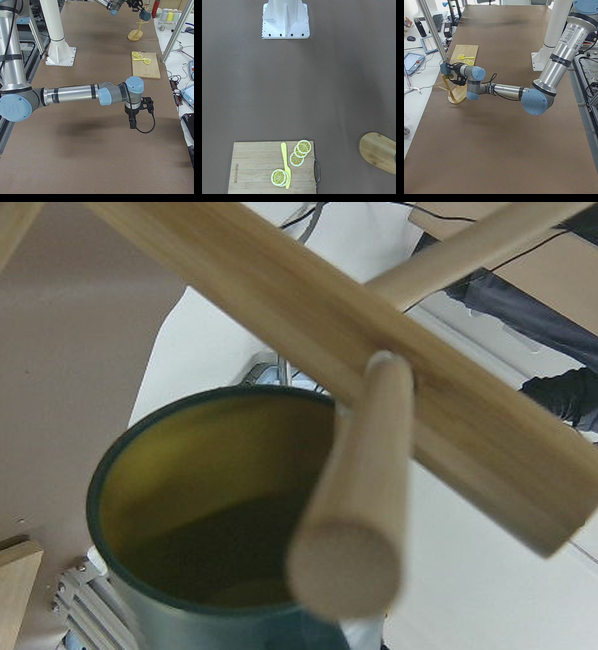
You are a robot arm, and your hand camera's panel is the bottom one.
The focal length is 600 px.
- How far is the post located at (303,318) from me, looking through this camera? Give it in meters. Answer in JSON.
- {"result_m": 0.140}
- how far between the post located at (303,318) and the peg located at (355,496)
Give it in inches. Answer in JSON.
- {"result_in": 3.0}
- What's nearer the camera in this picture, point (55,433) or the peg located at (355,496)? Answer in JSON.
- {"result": "peg located at (355,496)"}
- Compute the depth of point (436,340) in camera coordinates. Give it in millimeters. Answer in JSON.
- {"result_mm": 135}
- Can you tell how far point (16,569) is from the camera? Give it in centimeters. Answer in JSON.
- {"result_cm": 49.3}
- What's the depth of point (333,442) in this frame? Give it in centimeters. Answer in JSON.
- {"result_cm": 17.9}
